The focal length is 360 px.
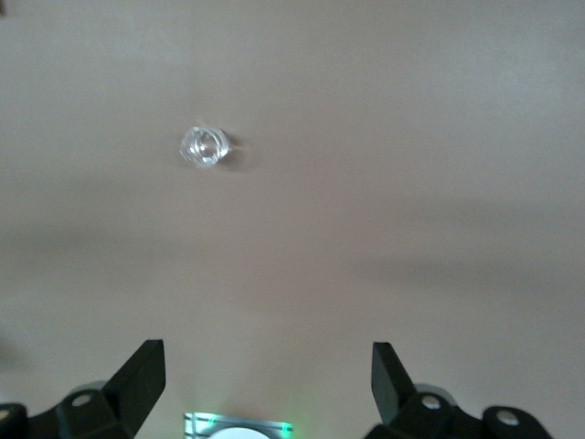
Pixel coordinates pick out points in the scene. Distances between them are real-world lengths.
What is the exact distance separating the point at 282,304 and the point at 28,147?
43.9 cm

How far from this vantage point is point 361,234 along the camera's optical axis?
517 millimetres

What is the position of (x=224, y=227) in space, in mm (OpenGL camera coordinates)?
(-104, -9, -525)

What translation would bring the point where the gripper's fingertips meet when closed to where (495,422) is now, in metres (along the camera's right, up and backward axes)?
(0.065, 0.005, 0.069)

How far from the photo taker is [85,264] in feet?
1.83

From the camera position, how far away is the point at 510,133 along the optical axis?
46.3cm

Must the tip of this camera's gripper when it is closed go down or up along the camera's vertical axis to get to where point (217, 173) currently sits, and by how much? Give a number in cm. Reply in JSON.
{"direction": "up", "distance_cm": 12.7}

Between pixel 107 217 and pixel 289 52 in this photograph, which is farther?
pixel 107 217

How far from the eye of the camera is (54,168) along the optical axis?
0.51 metres

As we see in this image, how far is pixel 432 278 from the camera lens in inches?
20.93

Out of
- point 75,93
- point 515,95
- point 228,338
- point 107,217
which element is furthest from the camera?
point 228,338

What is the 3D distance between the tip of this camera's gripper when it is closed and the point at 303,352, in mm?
450

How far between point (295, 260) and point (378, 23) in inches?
13.21

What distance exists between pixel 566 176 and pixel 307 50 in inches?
15.22

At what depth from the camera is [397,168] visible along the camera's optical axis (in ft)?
1.59

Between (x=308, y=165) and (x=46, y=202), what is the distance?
0.40 metres

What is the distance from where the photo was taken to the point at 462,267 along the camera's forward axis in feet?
1.72

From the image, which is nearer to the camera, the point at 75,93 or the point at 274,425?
the point at 75,93

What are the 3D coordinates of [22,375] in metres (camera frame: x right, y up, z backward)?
(-0.490, -0.278, -0.632)

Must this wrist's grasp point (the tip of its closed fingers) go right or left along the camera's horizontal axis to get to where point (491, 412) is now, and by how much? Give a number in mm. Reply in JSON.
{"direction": "right", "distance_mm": 67}

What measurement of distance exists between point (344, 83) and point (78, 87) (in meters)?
0.36

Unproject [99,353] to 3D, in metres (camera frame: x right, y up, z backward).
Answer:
(-0.339, -0.230, -0.608)

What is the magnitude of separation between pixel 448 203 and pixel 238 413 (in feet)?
1.67

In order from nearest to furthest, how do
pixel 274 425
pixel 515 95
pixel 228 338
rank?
1. pixel 515 95
2. pixel 228 338
3. pixel 274 425

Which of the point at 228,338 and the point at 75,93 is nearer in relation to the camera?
the point at 75,93

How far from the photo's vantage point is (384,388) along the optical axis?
0.13 m

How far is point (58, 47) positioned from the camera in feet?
1.52
